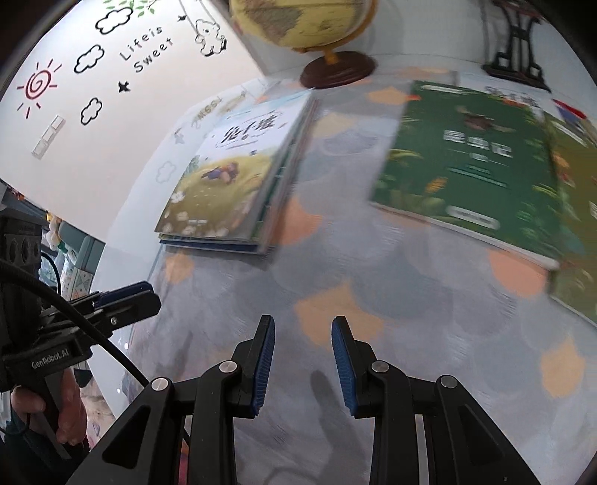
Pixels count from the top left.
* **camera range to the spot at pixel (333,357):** 13.9 cm
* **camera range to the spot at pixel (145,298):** 12.6 cm
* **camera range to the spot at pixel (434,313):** 12.3 cm
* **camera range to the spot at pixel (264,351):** 8.7 cm
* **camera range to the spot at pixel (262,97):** 33.8 cm
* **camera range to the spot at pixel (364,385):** 7.1 cm
